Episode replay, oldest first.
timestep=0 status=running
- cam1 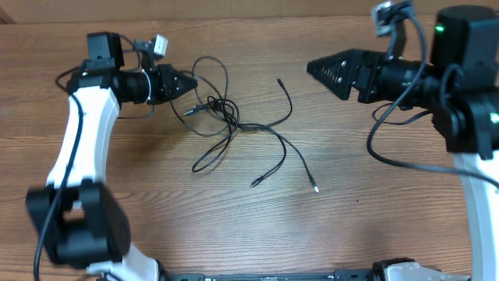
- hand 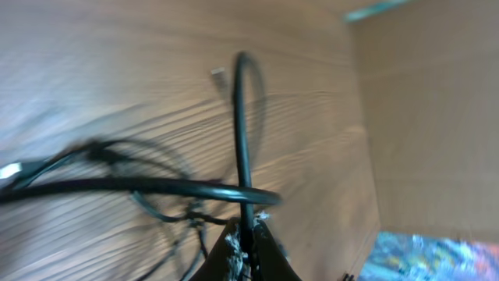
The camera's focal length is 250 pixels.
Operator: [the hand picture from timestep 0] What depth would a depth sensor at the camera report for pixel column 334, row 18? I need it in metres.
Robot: 0.814 metres, roughly.
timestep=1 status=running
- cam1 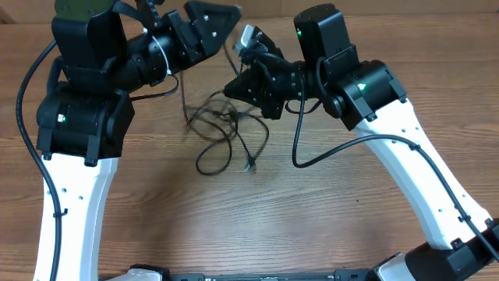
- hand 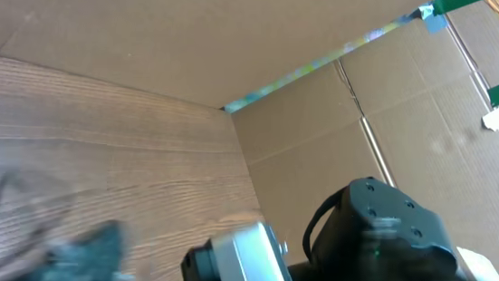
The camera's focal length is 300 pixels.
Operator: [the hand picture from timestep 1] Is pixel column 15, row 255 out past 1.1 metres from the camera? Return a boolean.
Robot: false
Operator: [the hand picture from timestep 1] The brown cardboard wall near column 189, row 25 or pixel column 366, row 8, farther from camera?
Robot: That would be pixel column 366, row 8.
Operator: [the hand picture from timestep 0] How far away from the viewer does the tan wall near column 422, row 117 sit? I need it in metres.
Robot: About 0.847 metres from the camera.
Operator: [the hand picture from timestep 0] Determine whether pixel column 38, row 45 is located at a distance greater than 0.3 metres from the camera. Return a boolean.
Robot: false
